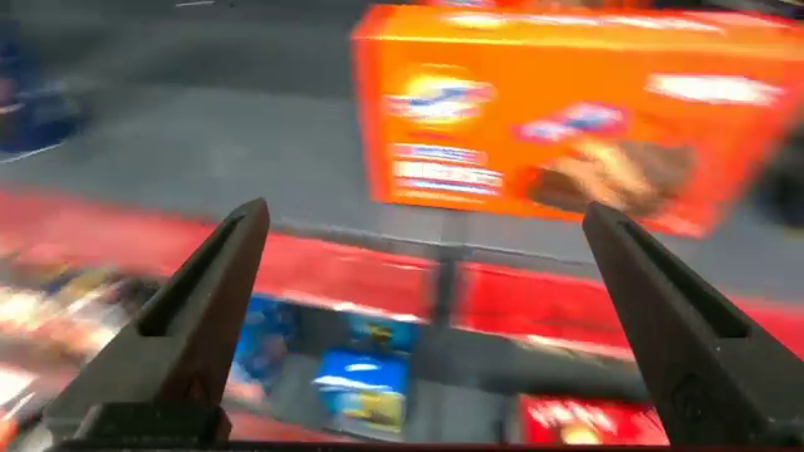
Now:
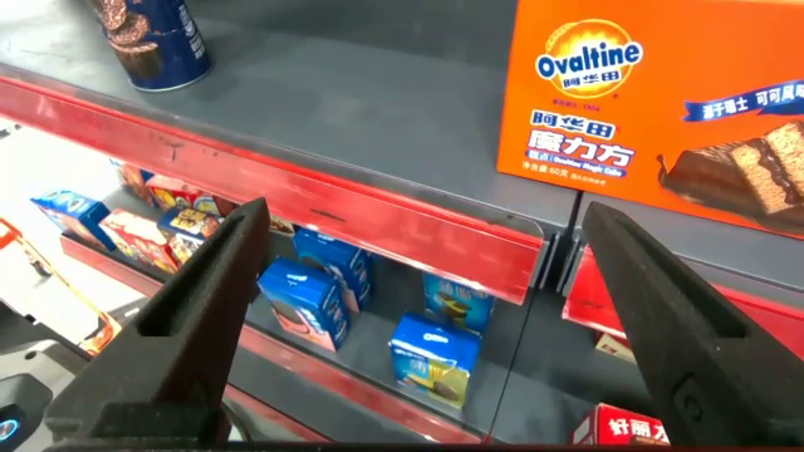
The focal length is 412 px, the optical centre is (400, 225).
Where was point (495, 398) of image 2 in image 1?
[432, 414]
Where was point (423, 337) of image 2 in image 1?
[352, 368]
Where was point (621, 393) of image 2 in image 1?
[543, 383]
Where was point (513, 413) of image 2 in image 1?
[450, 425]
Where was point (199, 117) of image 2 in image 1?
[67, 181]
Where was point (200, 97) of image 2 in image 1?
[69, 159]
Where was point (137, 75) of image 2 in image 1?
out of view
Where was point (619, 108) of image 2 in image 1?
[475, 136]
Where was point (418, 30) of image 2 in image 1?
[299, 72]
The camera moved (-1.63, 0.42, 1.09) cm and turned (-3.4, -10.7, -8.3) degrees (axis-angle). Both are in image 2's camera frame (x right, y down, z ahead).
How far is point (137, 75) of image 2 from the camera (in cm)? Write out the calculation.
Same point in image 1: out of view, so can't triangulate
Depth by eye ≈ 31.7 cm
